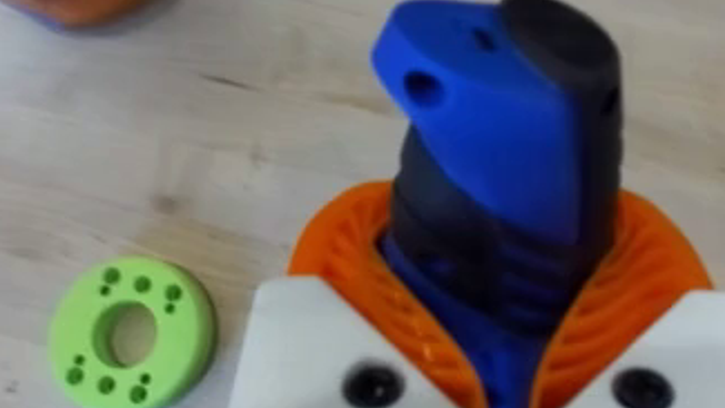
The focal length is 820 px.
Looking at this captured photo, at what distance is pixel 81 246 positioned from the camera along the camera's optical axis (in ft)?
1.759

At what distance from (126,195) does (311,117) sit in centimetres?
12.5

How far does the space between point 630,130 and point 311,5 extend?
0.743ft

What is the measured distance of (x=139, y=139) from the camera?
549mm

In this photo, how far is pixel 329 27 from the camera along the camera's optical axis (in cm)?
54.5

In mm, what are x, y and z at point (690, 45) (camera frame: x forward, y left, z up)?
(490, -207, 100)

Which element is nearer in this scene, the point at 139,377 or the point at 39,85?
the point at 139,377

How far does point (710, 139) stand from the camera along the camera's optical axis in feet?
1.546

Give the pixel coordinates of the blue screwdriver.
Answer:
(498,103)

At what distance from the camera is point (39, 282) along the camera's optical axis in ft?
1.756

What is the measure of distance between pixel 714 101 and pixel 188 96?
33.6 centimetres

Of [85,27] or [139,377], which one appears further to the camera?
[85,27]

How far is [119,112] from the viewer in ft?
1.831

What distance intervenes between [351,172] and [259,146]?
6.3 centimetres

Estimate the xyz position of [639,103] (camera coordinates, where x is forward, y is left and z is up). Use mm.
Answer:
(486, -171, 62)

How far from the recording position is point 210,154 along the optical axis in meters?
0.536

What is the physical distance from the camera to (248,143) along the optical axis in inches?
20.99
